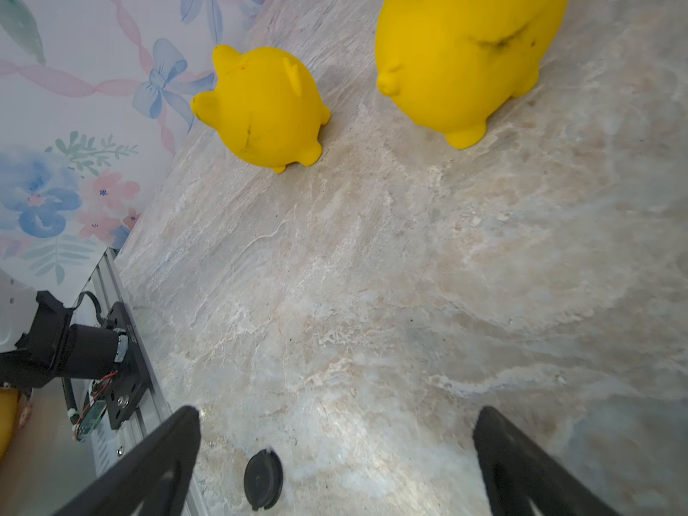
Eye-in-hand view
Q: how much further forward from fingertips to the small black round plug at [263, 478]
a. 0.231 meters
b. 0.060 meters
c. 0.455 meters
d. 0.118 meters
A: b. 0.060 meters
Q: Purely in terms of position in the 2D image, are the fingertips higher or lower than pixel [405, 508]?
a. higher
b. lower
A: a. higher
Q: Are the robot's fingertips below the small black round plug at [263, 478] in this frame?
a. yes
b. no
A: b. no
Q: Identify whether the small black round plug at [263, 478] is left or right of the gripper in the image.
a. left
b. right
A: a. left
